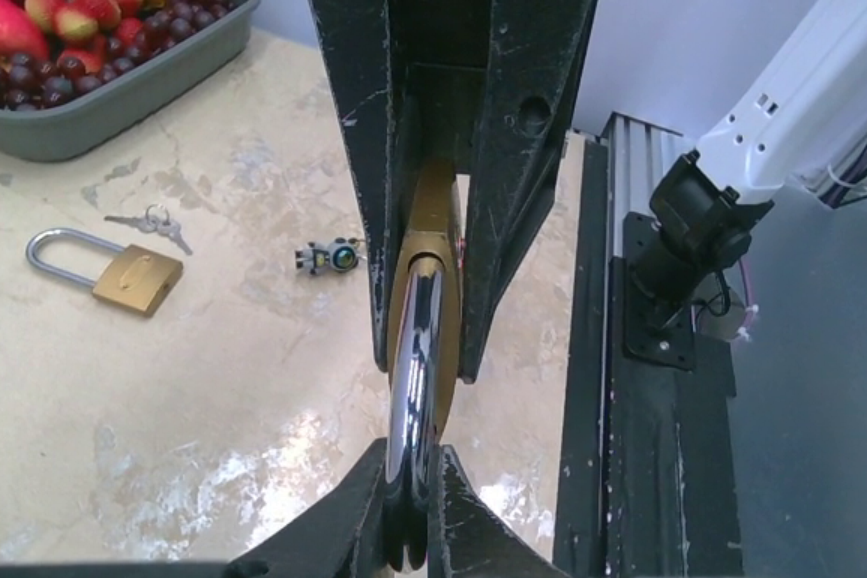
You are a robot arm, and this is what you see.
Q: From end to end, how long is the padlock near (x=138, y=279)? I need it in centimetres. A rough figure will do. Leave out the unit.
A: 12
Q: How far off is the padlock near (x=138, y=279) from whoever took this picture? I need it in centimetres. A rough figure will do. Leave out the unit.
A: 46
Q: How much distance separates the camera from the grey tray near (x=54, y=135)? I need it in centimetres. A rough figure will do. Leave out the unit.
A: 49
